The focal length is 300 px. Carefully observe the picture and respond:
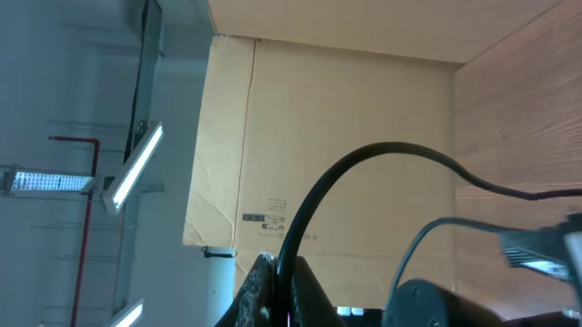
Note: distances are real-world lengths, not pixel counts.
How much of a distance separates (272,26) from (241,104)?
0.249 m

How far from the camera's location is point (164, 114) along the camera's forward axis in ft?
11.936

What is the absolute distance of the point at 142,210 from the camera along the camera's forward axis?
3509 millimetres

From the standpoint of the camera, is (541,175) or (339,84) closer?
(541,175)

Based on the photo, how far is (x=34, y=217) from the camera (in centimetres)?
305.0

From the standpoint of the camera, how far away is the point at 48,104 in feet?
10.014

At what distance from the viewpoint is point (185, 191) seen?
356.3 cm

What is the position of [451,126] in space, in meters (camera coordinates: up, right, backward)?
(0.115, 0.530, -0.954)

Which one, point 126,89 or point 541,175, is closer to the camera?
point 541,175

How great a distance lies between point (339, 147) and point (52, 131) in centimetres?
347.7

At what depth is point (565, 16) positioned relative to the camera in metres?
0.603

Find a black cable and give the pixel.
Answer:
(364,157)

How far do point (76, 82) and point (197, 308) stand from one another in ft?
9.667

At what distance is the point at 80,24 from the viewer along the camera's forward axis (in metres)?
3.341

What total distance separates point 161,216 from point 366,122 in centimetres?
321.8

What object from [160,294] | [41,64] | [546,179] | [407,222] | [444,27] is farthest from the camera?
[160,294]

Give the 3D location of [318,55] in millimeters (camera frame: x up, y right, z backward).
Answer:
(347, 99, -962)

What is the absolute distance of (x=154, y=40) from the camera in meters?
3.520
